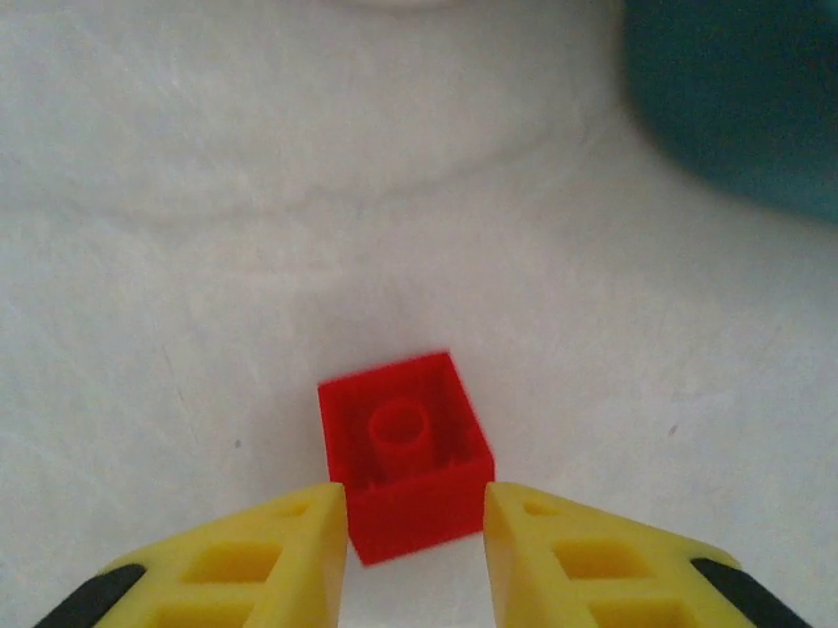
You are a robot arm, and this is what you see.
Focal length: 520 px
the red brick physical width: 0.033 metres
